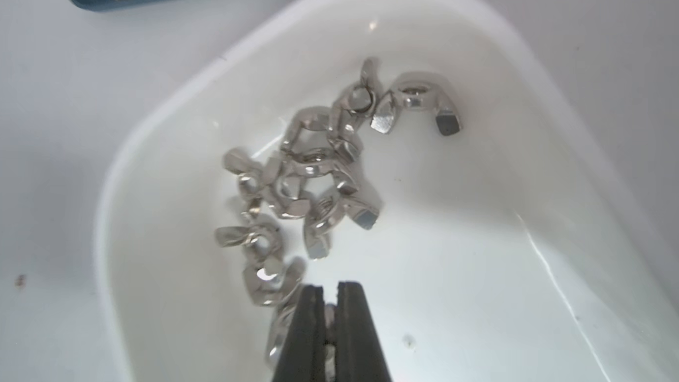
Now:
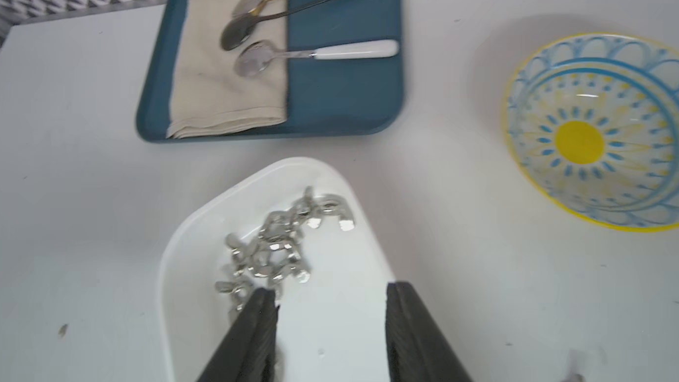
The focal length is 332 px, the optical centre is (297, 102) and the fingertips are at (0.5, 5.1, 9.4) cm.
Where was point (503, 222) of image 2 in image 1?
out of view
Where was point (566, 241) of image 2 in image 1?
out of view
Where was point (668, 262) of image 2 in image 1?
out of view
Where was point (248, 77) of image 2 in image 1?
out of view
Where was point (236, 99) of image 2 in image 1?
out of view
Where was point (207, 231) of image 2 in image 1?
[186, 146]
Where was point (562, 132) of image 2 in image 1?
out of view
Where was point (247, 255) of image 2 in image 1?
[265, 183]
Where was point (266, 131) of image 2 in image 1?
out of view
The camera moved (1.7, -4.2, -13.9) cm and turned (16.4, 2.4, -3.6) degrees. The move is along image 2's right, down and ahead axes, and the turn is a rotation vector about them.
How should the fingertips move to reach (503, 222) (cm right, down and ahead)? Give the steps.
In image 1: out of view, so can't triangulate
Depth by eye ≈ 24.7 cm
Right of the camera ≈ 15.3 cm
Down from the camera ≈ 8.3 cm
Offset = (right, down, depth) − fingertips = (15.3, 8.3, 24.7) − (0.5, 5.1, 9.4) = (14.8, 3.2, 15.3) cm
Between the fingers? no
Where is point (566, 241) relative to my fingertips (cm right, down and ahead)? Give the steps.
In image 1: out of view, so can't triangulate
Depth by eye ≈ 23.2 cm
Right of the camera ≈ 18.8 cm
Down from the camera ≈ 9.1 cm
Offset = (right, down, depth) − fingertips = (18.8, 9.1, 23.2) − (0.5, 5.1, 9.4) = (18.3, 4.0, 13.8) cm
Between the fingers? no
